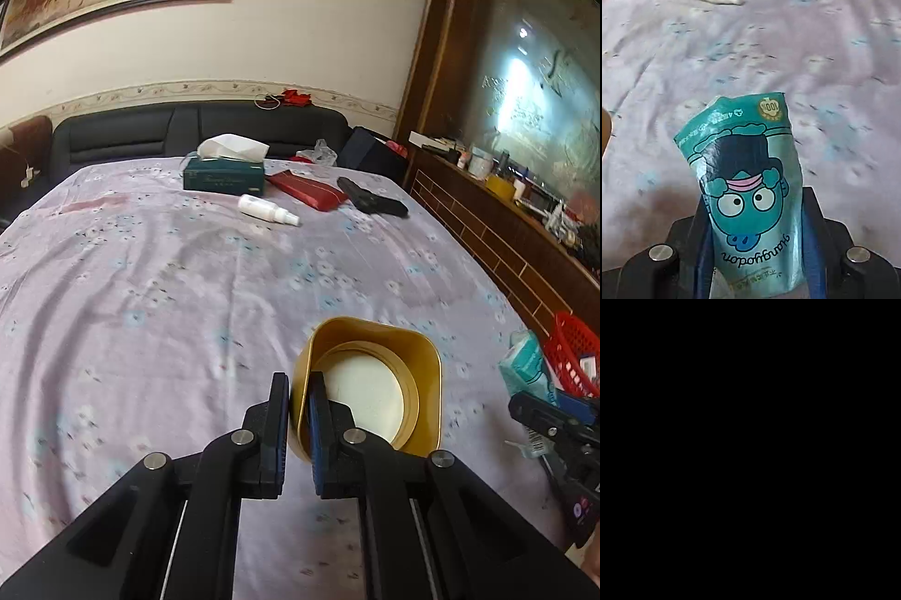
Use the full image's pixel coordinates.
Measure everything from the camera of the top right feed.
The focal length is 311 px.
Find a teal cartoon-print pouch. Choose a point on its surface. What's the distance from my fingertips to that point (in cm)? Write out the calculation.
Where the fingertips would meet: pixel (758, 199), depth ≈ 12.9 cm
Teal cartoon-print pouch: pixel (748, 199), depth ≈ 9.6 cm
Forward = object depth - fingertip depth = 9.6 - 12.9 = -3.3 cm
Right of the fingertips ≈ -0.3 cm
Down from the fingertips ≈ -0.9 cm
Distance = √(forward² + right² + down²) = √((-3.3)² + (-0.3)² + (-0.9)²) = 3.4 cm
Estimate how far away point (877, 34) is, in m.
0.338
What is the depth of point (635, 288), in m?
0.061
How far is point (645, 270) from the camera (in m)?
0.068
